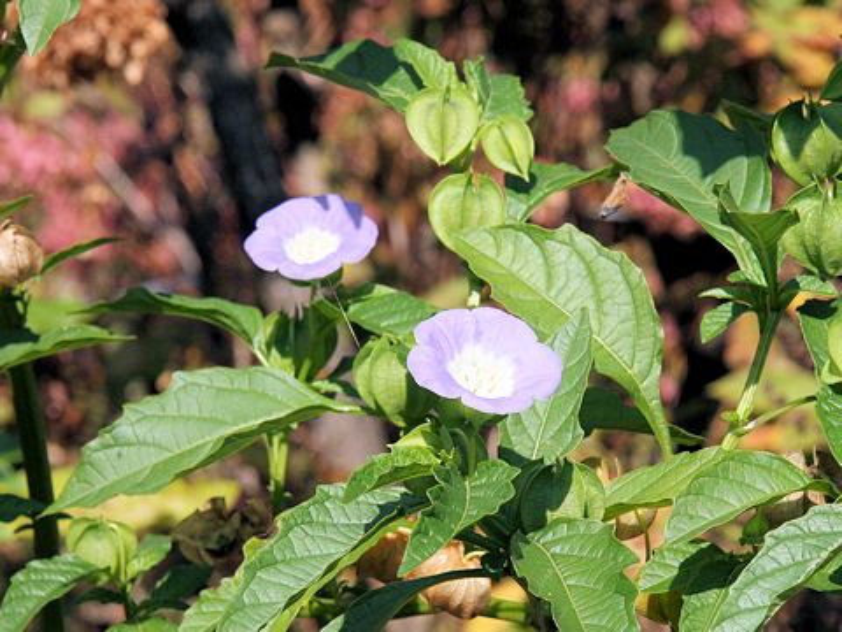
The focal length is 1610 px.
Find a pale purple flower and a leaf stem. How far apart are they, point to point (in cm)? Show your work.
Pale purple flower: at (483, 360), depth ~ 36.8 cm
Leaf stem: at (753, 378), depth ~ 39.3 cm
Gap in the image plane ~ 6.7 cm
Depth gap = 39.3 - 36.8 = 2.5 cm
Distance = sqrt(gap in the image plane**2 + depth gap**2) = sqrt(6.7**2 + 2.5**2) = 7.2 cm
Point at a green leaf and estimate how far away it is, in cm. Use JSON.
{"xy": [188, 430], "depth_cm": 41.0}
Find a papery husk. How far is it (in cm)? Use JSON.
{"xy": [456, 588], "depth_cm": 40.3}
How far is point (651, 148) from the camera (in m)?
0.436
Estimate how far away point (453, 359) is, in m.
0.365
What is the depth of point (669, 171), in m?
0.427
